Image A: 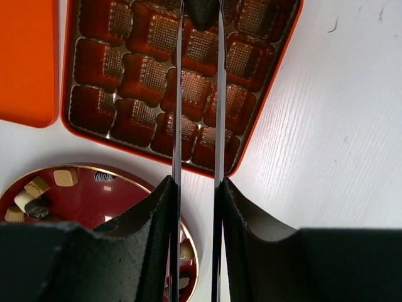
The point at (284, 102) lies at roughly 270 millimetres from the camera.
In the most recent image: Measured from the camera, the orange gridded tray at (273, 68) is 205 millimetres away.
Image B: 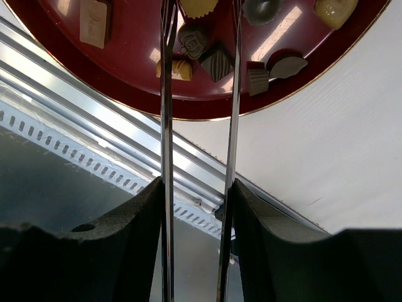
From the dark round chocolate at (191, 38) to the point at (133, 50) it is 61 millimetres.
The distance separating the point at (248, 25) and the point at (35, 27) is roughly 178 millimetres.
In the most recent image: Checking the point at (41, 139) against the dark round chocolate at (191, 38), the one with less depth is the dark round chocolate at (191, 38).
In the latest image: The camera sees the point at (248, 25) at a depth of 207 millimetres.
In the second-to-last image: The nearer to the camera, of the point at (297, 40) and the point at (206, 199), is the point at (297, 40).
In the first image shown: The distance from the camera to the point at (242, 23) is 213 millimetres.
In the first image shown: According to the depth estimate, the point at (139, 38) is 235 millimetres from the camera.
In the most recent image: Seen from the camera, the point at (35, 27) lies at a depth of 204 millimetres.
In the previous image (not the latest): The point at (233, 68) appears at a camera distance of 255 millimetres.
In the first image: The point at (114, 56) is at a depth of 236 millimetres.
